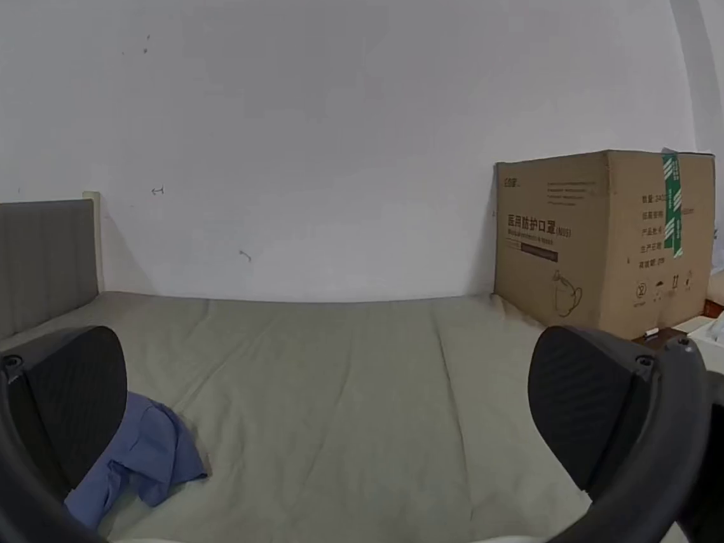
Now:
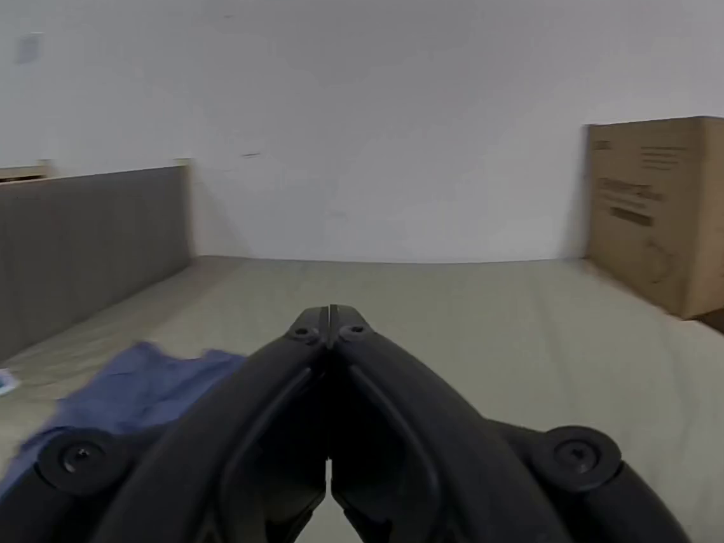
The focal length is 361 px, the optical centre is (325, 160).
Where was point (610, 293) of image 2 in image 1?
[518, 329]
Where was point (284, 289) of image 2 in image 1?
[183, 327]
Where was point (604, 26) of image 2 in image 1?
[515, 66]
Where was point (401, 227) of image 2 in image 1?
[305, 267]
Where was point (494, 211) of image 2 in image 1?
[399, 250]
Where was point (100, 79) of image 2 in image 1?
[18, 106]
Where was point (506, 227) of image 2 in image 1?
[412, 266]
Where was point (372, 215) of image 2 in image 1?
[276, 255]
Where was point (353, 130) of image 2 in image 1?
[257, 169]
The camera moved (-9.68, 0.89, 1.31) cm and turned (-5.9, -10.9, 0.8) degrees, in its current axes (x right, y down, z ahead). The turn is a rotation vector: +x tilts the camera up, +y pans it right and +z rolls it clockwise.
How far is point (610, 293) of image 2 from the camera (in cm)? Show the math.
Match in image 1: (518, 329)
Lens distortion: too large to triangulate
Estimated depth ≈ 76.9 cm
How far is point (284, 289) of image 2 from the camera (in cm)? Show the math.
Match in image 1: (183, 327)
Lens distortion: too large to triangulate
Estimated depth ≈ 101.4 cm
